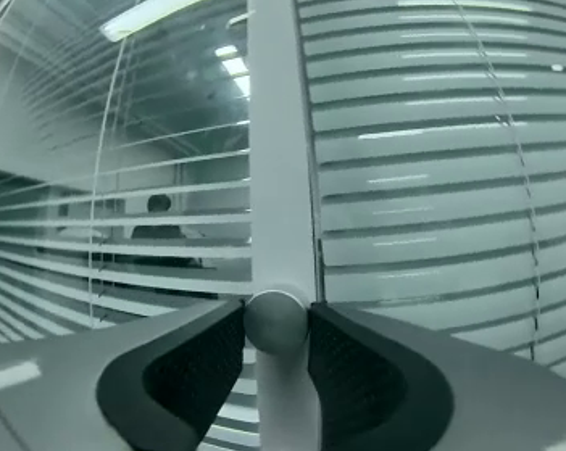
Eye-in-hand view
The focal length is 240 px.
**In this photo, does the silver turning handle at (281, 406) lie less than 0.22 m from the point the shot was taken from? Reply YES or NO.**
YES

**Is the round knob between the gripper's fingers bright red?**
No, it is a greyish colour.

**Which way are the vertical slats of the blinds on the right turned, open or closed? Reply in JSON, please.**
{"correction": "the slats run horizontally, not vertically", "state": "mostly closed"}

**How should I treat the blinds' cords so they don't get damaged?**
Pull gently and avoid tangling them.

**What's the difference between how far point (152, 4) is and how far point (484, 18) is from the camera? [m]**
0.080 m

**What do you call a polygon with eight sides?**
An octagon.

